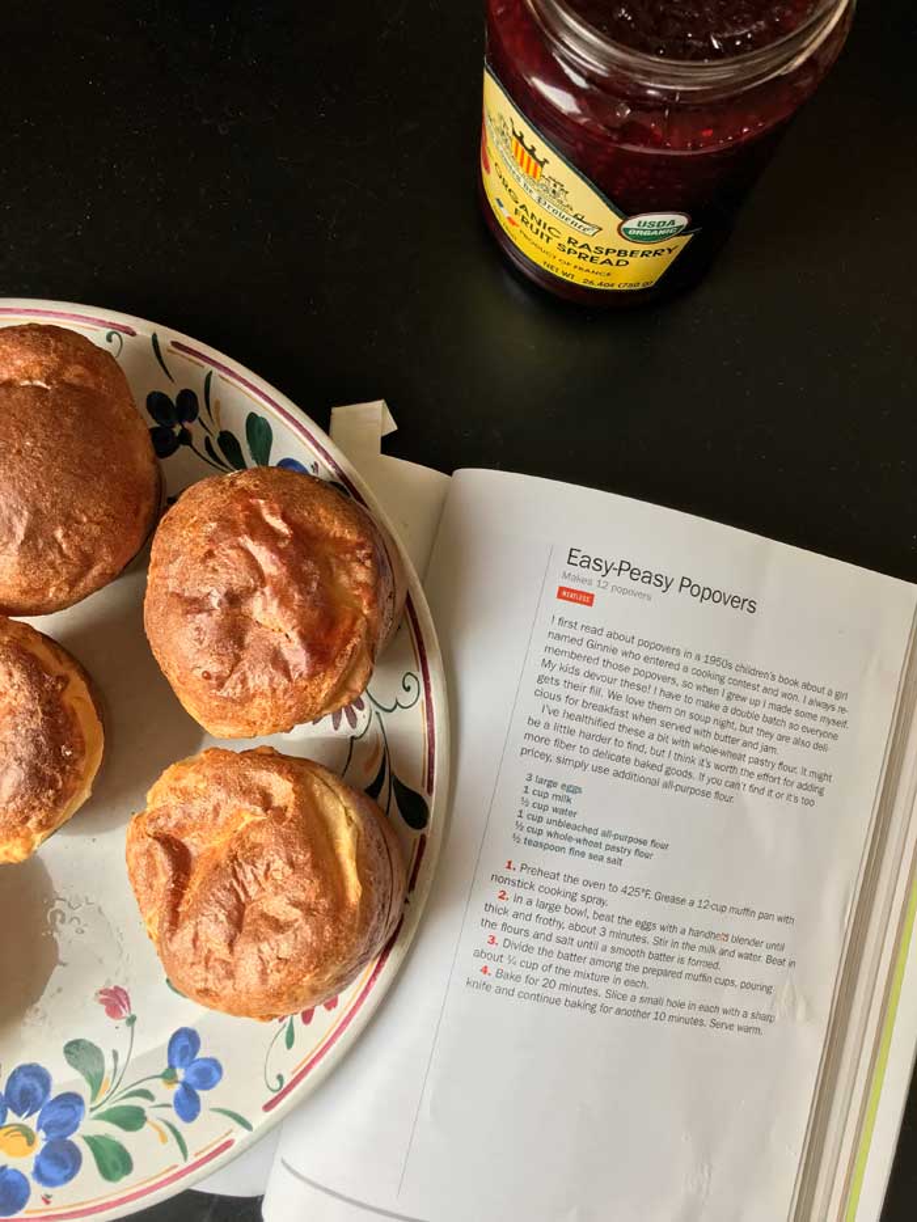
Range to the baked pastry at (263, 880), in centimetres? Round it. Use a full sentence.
The baked pastry at (263, 880) sits 40 centimeters from the camera.

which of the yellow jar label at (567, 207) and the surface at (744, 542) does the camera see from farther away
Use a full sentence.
Of the pair the yellow jar label at (567, 207) and the surface at (744, 542), the one farther out is the surface at (744, 542).

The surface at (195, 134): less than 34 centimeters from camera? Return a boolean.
false

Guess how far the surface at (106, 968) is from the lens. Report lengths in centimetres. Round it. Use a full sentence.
From the lens, the surface at (106, 968) is about 44 centimeters away.

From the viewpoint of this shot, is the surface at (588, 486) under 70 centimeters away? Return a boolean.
true

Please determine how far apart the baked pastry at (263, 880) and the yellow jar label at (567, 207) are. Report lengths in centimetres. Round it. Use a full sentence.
Going straight from the baked pastry at (263, 880) to the yellow jar label at (567, 207) covers 21 centimeters.

